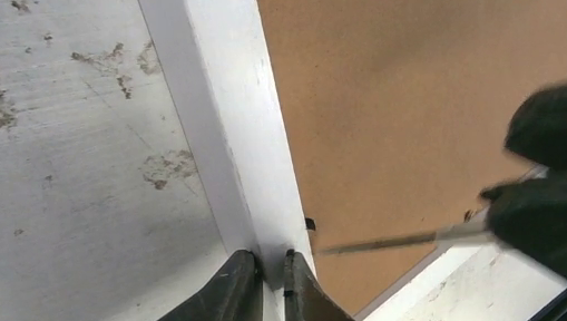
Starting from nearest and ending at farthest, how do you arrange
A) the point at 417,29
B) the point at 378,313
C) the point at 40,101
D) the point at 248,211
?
the point at 40,101 → the point at 248,211 → the point at 417,29 → the point at 378,313

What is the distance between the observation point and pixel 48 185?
0.399ft

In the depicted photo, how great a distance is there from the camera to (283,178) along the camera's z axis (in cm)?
14.0

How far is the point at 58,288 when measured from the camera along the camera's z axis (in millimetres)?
131

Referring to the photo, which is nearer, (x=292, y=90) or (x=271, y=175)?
(x=271, y=175)

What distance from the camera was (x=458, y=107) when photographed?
21.8 cm

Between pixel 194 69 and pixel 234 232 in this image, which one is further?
pixel 234 232

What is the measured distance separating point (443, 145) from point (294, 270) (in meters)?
0.127

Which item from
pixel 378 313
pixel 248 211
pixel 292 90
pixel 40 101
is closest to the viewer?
pixel 40 101

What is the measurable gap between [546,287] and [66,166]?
0.398 metres

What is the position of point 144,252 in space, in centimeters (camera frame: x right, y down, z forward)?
(-4.2, 2.8, 14.4)

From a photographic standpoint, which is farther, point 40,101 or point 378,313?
point 378,313

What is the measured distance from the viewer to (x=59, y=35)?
0.373 ft

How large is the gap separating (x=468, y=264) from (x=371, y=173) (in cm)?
13.0

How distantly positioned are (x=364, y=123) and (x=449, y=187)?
75 millimetres

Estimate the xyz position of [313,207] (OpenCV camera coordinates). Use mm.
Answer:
(11, 18, 182)

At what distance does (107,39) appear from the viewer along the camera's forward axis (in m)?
0.120

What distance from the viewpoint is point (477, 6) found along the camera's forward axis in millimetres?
201

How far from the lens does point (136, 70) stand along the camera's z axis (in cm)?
12.7

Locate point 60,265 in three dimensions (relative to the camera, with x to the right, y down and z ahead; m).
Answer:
(-0.061, 0.029, 0.129)

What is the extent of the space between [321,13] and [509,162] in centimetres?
15.9

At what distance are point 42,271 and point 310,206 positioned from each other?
93mm

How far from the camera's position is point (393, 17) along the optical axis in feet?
0.574
